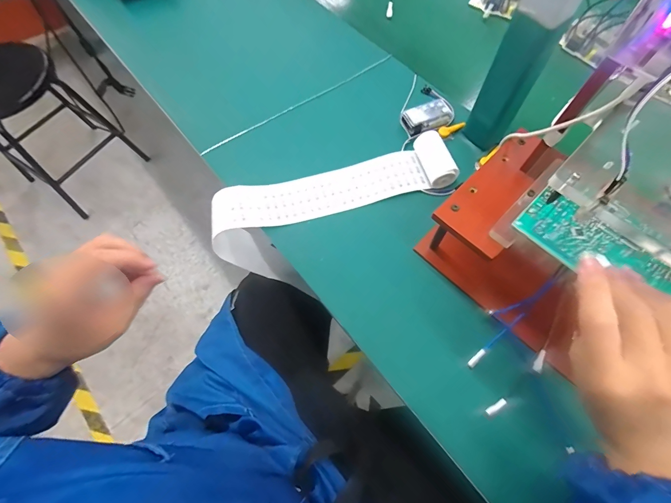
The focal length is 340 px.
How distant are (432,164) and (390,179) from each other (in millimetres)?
58

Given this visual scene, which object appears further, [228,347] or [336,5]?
[336,5]

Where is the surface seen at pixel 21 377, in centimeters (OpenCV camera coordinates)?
(-26.3, 10.6, 28.7)

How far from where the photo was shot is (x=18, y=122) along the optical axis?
4.080 ft

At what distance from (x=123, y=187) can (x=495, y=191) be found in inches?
61.52

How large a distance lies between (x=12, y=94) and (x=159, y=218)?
1.743ft

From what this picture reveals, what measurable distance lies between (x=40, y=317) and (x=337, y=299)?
31.5 centimetres

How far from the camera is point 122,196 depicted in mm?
1488

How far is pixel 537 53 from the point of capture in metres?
0.354

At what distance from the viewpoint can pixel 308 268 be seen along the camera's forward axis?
1.525ft

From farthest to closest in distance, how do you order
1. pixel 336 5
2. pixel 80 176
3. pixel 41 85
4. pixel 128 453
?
1. pixel 80 176
2. pixel 41 85
3. pixel 336 5
4. pixel 128 453

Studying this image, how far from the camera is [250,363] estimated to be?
1.514 ft

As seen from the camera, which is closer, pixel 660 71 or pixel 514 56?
pixel 660 71

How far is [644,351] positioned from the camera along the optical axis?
217 millimetres

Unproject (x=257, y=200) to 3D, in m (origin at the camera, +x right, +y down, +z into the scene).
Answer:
(-0.101, -0.067, 0.446)

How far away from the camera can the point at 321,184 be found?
18.25 inches

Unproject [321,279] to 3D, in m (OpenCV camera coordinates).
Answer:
(-0.019, 0.039, 0.472)

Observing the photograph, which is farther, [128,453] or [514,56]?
[514,56]

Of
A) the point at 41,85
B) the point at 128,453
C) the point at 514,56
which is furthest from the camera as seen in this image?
the point at 41,85

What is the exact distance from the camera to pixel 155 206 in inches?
53.13

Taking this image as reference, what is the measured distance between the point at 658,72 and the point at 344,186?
1.035 feet

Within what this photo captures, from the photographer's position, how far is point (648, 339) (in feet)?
0.721

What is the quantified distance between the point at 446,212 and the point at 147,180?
153.4cm
